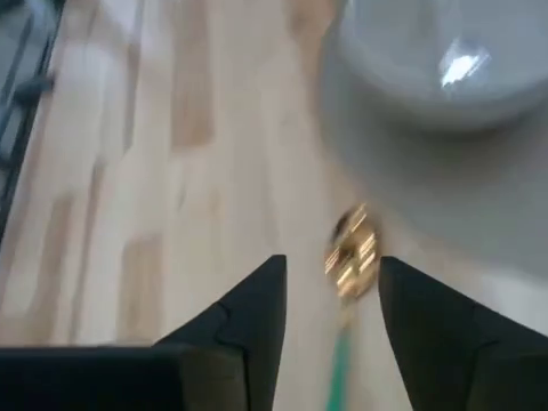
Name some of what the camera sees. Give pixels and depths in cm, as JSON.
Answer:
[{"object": "spoon", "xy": [352, 257], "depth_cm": 23.8}]

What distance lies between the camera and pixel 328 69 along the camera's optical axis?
0.33m

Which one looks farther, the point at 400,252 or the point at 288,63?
the point at 288,63

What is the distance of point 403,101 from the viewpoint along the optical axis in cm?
20.9

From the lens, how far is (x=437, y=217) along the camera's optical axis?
23.1 centimetres

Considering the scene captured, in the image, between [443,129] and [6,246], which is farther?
[6,246]

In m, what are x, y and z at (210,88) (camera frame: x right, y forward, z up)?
(-0.061, 0.372, 0.115)

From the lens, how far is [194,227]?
11.72 inches

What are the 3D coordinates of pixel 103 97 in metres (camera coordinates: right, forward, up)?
(-0.189, 0.429, 0.120)

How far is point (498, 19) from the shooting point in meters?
0.28

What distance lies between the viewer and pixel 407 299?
0.271ft

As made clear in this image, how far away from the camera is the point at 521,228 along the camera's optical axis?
0.21 meters

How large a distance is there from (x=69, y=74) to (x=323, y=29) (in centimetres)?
32.3

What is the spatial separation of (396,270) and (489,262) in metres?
0.15

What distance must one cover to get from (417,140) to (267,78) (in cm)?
15.7

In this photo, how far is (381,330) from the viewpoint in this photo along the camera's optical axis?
0.21 meters

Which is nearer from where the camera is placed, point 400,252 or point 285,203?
point 400,252

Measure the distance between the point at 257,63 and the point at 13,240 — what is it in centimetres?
28.5
